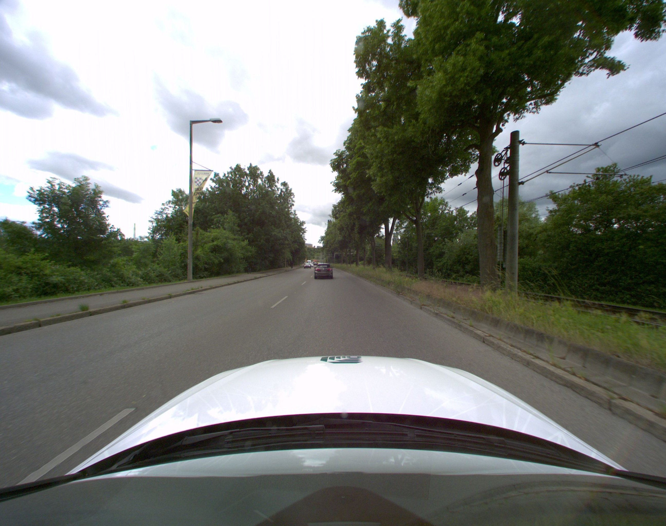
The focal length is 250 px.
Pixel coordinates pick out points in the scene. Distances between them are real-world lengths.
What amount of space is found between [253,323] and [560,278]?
77.7ft

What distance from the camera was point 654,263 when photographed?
47.7 ft

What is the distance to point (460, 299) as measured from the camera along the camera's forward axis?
23.5 ft

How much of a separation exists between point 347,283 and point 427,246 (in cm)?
3097

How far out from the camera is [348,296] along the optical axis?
1116 cm

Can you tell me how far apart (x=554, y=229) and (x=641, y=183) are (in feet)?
18.9

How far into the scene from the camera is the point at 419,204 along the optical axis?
16.9 metres

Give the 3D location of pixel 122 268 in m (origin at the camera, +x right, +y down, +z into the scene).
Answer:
(-11.22, 0.37, 13.03)

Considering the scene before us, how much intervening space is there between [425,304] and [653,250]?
58.3 ft

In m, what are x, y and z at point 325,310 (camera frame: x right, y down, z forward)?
(-0.39, 1.53, 7.88)

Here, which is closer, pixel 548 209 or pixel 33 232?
pixel 33 232

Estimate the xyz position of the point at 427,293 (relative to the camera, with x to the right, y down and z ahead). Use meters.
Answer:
(3.20, 1.12, 8.87)

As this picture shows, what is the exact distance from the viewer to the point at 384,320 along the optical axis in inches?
253

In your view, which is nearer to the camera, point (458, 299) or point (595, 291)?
point (458, 299)

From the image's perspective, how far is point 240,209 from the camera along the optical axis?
35.9 metres

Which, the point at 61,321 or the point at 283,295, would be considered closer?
the point at 61,321

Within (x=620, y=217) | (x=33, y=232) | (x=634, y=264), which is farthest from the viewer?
(x=620, y=217)

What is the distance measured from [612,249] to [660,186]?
13.0 feet

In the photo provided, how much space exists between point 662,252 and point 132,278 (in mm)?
30040

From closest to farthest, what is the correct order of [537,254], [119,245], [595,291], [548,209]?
[119,245] → [595,291] → [548,209] → [537,254]

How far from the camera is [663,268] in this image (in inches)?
557

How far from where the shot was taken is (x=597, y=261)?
1736cm

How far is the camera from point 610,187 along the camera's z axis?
17952 millimetres
